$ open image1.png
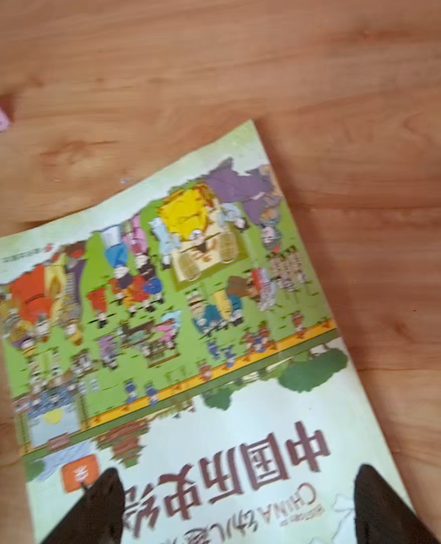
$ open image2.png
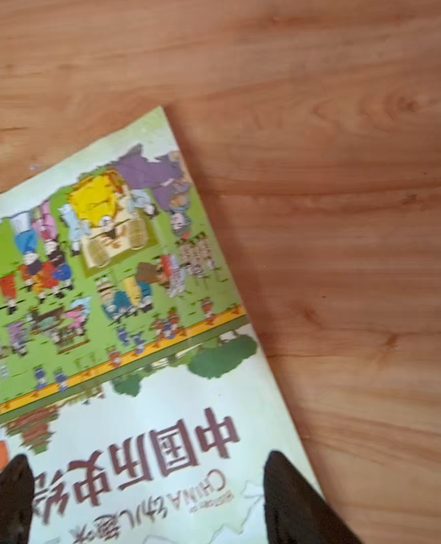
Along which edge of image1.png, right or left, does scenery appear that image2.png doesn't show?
Left.

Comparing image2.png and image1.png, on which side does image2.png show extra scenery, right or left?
Right.

